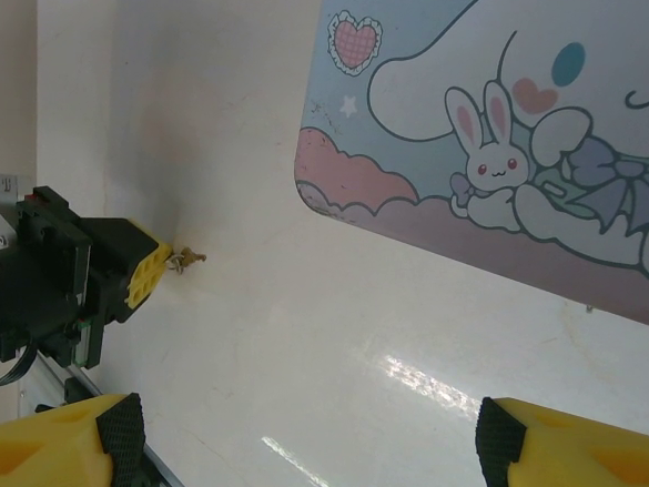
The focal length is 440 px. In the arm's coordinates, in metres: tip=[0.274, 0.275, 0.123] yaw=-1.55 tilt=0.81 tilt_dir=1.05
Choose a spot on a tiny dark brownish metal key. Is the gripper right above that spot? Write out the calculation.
Tiny dark brownish metal key: at (186, 259)
Where the gripper would land: (492, 326)
Gap right in the image ~ -0.219 m
Gap up in the image ~ 0.016 m
Image right, in the arm's axes = (cos(yaw), sin(yaw)) = (cos(-1.55), sin(-1.55)) = (0.021, -1.000)
Image up, in the arm's axes = (-sin(yaw), cos(yaw)) = (1.000, 0.021)
Move = gap right * image right + gap up * image up = -0.219 * (0.021, -1.000) + 0.016 * (1.000, 0.021) = (0.011, 0.219) m
Goal = tip + move = (0.274, 0.275) + (0.011, 0.219) = (0.285, 0.494) m
Length of the move = sqrt(0.011**2 + 0.219**2) = 0.219 m
Lined up (within 0.02 m)? 0.219 >= 0.02, so no
